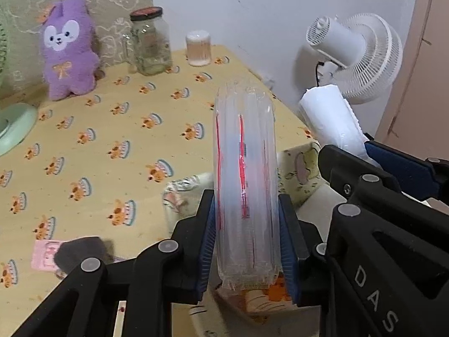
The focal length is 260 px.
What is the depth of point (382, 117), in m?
1.229
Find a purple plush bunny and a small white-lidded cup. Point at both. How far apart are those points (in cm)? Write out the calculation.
Purple plush bunny: at (67, 53), depth ≈ 42.2 cm
Small white-lidded cup: at (198, 48), depth ≈ 54.1 cm
Difference across the image ≈ 26.2 cm
Depth difference = 54.1 - 42.2 = 11.9 cm
Distance = √(difference across the image² + depth difference²) = √(26.2² + 11.9²) = 28.8 cm
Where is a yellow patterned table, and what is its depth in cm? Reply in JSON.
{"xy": [82, 141], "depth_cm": 36.4}
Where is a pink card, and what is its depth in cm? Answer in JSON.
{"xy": [46, 254], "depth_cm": 20.4}
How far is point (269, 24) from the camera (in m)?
0.707
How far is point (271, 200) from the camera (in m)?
0.109
